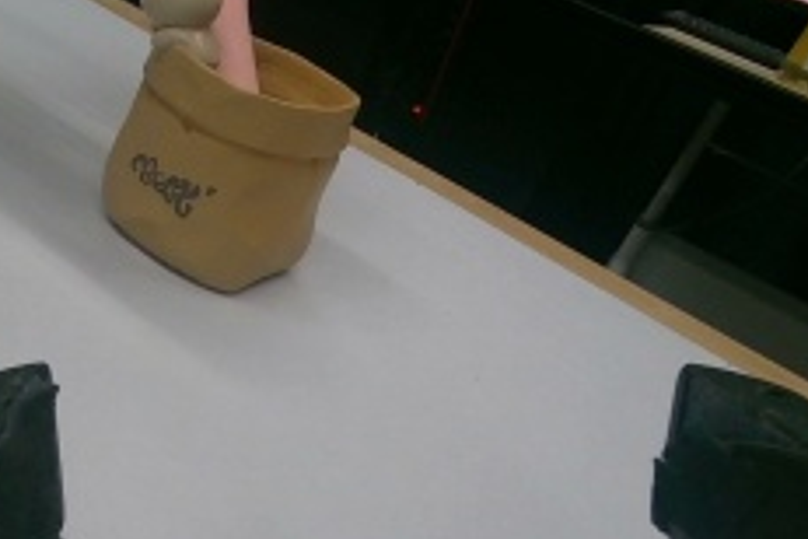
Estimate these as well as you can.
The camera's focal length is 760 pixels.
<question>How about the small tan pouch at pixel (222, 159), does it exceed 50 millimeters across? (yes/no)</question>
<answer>Yes.</answer>
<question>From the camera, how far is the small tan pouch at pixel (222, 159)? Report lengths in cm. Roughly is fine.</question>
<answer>26 centimeters.</answer>
